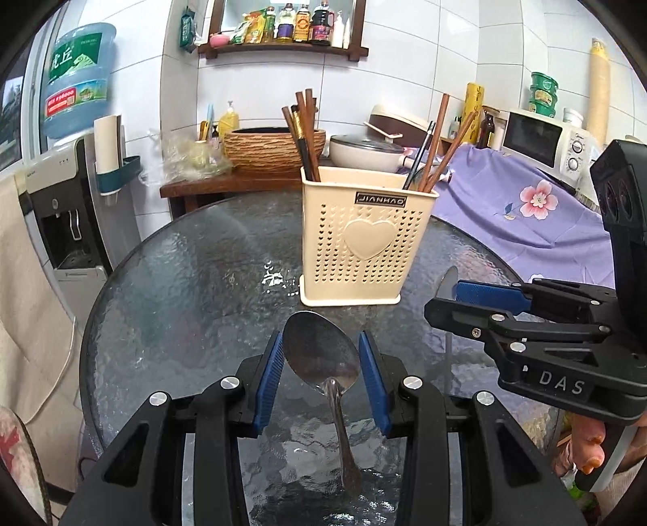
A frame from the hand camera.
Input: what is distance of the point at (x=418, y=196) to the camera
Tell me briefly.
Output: 232 millimetres.
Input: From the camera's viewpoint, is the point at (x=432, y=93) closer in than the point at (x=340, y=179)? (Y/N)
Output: N
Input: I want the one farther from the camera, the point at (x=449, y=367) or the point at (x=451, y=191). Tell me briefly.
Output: The point at (x=451, y=191), by depth.
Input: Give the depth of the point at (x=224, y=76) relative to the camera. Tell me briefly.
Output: Estimated at 820 millimetres.
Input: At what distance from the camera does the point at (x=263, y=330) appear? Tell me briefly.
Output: Close to 273 millimetres.
